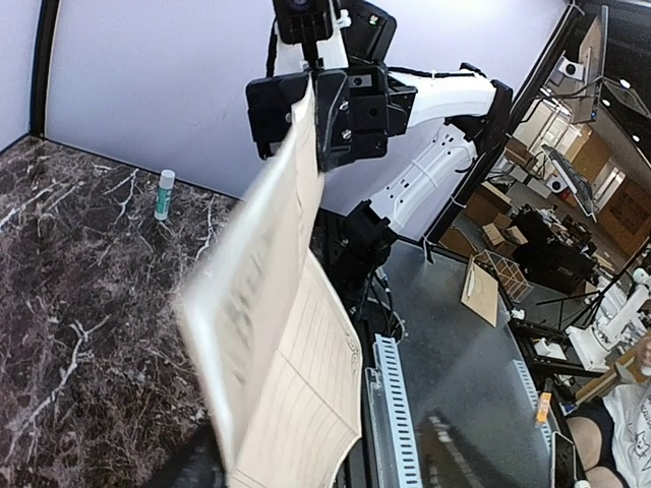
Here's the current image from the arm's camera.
Input: Could you figure out which of the spot at pixel (154, 69) and the spot at pixel (380, 75) is farther away?
Output: The spot at pixel (154, 69)
Input: Figure out the depth difference between the spot at pixel (501, 261) and the closer spot at pixel (438, 70)
Output: Roughly 228.6cm
Input: is the spot at pixel (309, 41) nearer to camera compared to the spot at pixel (181, 97)
Answer yes or no.
Output: Yes
Input: How far back from the lens is the spot at pixel (157, 84)?
Output: Roughly 60.9cm
Input: Can you measure the spot at pixel (157, 84) to the spot at pixel (154, 69)?
Output: Roughly 3.3cm
Input: Roughly how far is the spot at pixel (309, 41) from the spot at pixel (501, 261) in the actual scene?
Output: Roughly 319.7cm
